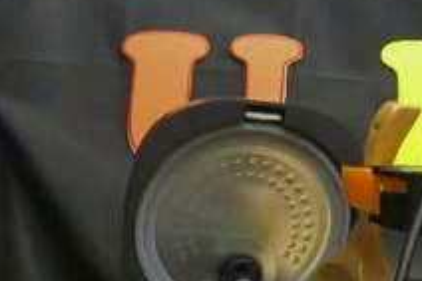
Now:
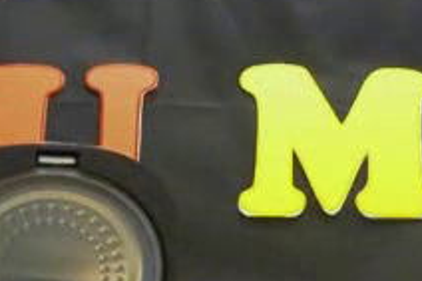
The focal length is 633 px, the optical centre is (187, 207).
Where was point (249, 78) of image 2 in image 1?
[390, 54]
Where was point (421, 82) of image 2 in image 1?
out of view
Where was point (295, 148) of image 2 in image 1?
out of view
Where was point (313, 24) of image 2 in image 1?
out of view
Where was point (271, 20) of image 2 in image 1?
out of view
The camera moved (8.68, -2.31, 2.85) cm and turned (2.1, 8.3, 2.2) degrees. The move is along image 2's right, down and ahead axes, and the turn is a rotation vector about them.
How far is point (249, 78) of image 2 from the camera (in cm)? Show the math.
Match in image 1: (390, 54)
Lens distortion: too large to triangulate
Depth by eye ≈ 103.2 cm
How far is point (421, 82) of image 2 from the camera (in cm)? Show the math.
Match in image 1: out of view, so can't triangulate
Depth by eye ≈ 102.6 cm
